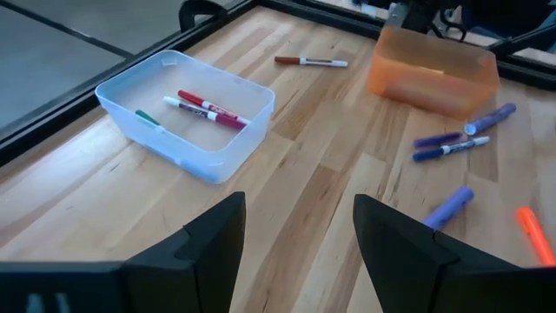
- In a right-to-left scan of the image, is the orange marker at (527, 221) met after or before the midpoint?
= before
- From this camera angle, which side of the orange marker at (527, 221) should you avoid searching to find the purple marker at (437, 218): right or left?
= right
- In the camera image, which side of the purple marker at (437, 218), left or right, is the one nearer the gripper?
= left
